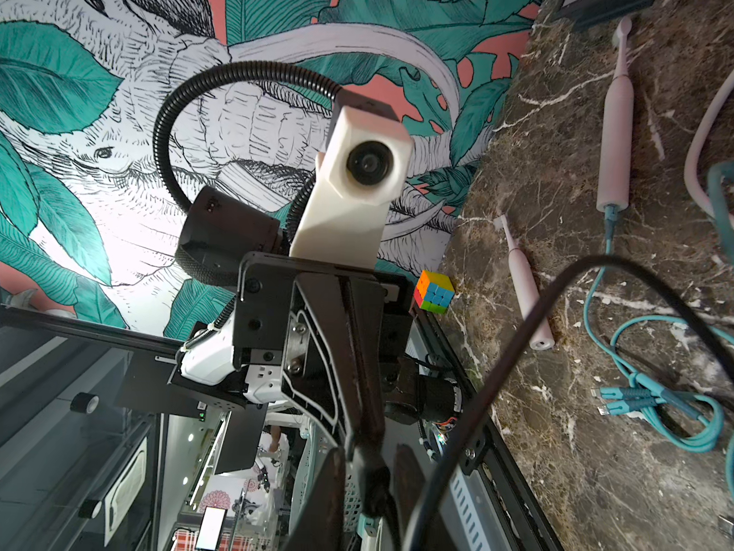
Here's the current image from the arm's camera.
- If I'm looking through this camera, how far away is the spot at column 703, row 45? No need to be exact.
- 27 centimetres
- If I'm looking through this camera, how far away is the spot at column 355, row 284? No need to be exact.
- 16 centimetres
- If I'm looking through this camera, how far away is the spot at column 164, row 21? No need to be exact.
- 53 centimetres
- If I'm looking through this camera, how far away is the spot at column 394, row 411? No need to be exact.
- 44 centimetres
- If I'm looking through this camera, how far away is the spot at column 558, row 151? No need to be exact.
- 41 centimetres
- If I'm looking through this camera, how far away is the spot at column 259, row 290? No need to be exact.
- 16 centimetres
